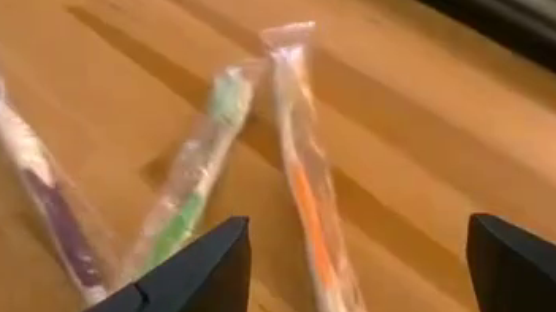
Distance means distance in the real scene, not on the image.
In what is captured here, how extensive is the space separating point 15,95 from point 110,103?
47 millimetres

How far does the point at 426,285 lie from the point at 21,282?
0.520 feet

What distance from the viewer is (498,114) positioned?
0.801 ft

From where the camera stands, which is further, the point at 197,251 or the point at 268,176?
the point at 268,176

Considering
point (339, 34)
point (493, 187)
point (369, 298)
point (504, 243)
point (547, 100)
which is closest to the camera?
point (504, 243)

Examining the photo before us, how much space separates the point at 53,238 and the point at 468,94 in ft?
0.66

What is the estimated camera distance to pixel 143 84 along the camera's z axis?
0.26 metres

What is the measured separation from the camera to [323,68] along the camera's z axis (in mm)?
262

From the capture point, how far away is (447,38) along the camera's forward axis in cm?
27.2

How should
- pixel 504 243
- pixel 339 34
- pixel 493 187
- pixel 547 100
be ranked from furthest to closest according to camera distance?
pixel 339 34
pixel 547 100
pixel 493 187
pixel 504 243

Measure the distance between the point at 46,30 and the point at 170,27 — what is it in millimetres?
65

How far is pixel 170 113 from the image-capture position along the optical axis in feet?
0.81

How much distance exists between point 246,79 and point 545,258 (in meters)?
0.20

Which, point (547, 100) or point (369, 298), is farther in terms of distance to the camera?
point (547, 100)

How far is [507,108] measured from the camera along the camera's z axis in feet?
0.81

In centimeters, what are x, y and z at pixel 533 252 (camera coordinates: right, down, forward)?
(4.2, 1.6, 8.1)

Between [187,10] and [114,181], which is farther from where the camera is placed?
[187,10]

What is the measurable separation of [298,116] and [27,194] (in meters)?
0.12

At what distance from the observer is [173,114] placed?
9.76 inches

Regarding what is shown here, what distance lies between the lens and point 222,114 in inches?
9.60

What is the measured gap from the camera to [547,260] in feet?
0.26

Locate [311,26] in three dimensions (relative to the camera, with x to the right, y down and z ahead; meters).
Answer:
(0.019, -0.071, 0.279)

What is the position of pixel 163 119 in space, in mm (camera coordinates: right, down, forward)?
(-53, -17, 247)
